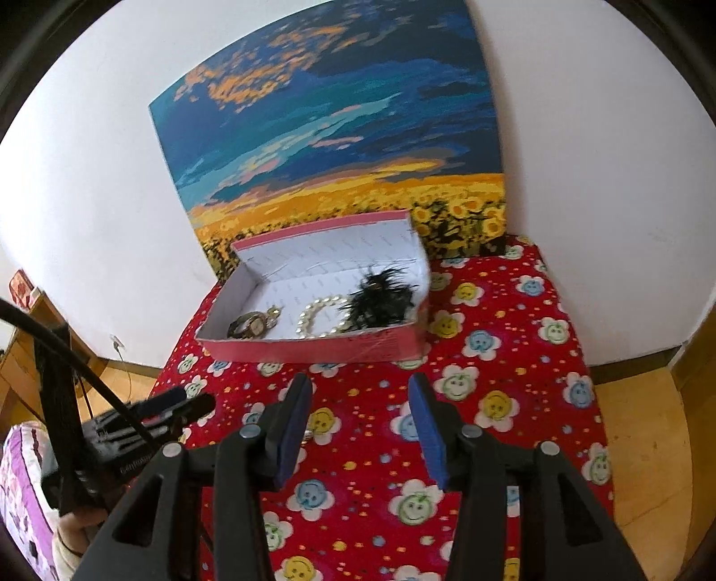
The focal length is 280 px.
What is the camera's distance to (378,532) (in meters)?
0.159

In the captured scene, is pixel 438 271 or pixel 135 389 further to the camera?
pixel 135 389

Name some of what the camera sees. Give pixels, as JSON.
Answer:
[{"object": "purple patterned fabric", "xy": [20, 482]}]

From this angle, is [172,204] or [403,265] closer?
[403,265]

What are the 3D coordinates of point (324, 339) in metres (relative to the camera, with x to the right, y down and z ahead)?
(-0.032, 0.028, 0.254)

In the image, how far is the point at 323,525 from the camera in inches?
6.71

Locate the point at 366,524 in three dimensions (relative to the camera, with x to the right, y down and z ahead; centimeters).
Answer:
(0.6, 16.7, 16.6)

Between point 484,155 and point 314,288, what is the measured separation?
29.4 cm

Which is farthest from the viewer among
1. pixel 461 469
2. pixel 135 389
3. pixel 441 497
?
pixel 135 389

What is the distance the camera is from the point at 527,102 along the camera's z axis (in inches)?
9.13

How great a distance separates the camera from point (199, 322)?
0.425m

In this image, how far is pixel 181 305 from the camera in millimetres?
651

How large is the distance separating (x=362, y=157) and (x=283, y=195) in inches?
4.86

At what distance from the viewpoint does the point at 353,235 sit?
356 millimetres

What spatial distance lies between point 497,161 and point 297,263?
321 mm

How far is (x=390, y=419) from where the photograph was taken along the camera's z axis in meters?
0.229

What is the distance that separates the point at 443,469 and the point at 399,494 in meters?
0.151

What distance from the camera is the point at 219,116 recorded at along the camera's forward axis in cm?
28.0
